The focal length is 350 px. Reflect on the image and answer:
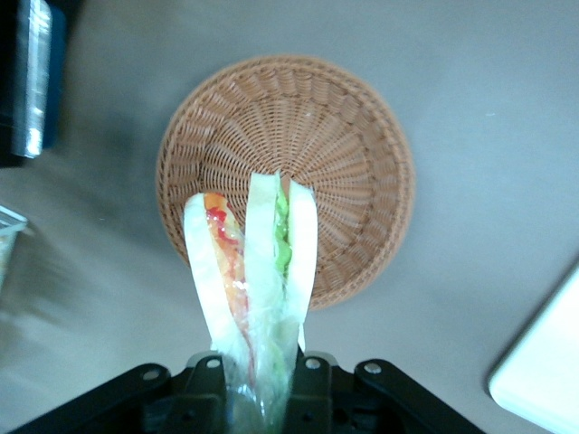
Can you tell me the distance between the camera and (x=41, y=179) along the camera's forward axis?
0.480 m

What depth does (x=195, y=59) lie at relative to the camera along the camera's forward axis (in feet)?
1.392

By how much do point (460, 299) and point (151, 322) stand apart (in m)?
0.439

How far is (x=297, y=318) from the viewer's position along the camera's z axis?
12.5 cm

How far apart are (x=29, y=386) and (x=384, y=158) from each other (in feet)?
2.141

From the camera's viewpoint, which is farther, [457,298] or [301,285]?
[457,298]

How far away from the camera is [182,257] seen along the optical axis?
44.1cm

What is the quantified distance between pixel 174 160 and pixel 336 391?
368 millimetres

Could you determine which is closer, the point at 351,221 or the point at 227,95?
the point at 227,95

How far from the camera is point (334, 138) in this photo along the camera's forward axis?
420mm

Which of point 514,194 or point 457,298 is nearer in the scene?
point 514,194

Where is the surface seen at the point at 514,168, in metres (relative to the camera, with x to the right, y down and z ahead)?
(0.269, -0.064, 0.422)

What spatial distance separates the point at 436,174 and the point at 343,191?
11.7 centimetres

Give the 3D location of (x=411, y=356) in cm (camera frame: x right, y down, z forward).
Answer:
(16.9, 19.1, 49.5)

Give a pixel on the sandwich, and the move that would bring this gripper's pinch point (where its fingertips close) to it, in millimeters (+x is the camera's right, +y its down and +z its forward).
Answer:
(259,271), offset (0, -34, -36)

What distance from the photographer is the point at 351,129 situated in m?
0.420

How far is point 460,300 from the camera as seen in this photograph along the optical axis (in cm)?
46.8

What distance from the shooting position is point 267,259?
0.130 metres
